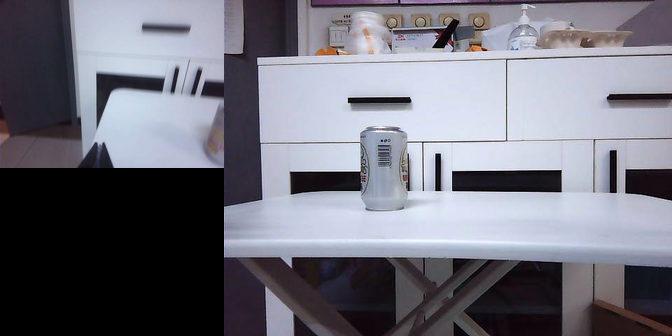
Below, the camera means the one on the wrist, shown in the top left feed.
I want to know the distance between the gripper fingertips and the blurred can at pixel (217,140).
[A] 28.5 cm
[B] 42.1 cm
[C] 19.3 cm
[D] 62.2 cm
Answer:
[A]
